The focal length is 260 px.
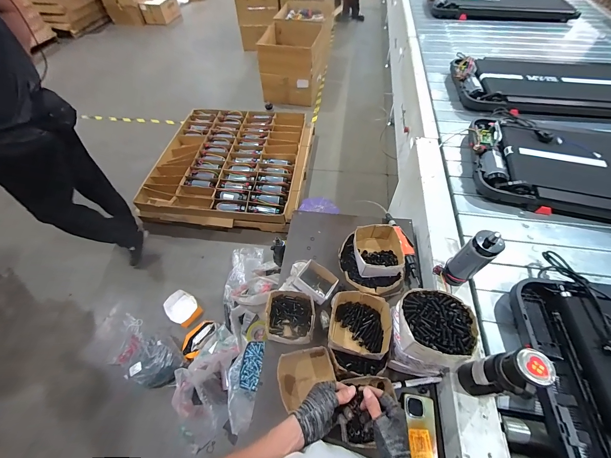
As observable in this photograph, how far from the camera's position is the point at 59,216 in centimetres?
122.1

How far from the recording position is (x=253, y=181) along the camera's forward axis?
5.868 ft

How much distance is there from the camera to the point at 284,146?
6.514 feet

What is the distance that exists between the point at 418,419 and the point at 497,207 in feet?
2.594

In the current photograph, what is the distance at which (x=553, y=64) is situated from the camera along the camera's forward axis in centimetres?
146.5

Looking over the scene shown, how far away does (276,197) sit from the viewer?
5.601 ft

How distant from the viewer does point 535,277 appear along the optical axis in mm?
812

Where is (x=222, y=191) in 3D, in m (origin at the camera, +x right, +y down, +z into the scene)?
(-0.553, -0.252, 1.753)

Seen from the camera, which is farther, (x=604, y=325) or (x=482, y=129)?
(x=482, y=129)

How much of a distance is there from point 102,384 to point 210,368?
1.921 ft

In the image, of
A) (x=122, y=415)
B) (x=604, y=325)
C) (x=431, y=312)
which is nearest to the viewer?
(x=431, y=312)

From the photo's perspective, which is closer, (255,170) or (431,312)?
(431,312)

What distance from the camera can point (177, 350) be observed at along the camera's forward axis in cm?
130.1

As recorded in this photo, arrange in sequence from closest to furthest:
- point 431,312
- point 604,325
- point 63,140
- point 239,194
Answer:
1. point 431,312
2. point 604,325
3. point 63,140
4. point 239,194

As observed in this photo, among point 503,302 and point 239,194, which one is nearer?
point 503,302

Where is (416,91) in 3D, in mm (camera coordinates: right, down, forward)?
(643, -798, 1517)

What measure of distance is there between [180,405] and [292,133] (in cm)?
183.3

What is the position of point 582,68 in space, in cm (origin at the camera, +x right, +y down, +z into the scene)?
(148.1, -85.8, 140.4)

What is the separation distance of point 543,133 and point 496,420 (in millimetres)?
1081

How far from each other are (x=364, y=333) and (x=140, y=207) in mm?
1667

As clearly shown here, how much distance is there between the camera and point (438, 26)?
1.964 meters

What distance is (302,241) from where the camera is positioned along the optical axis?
100.1cm

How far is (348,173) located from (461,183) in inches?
43.66
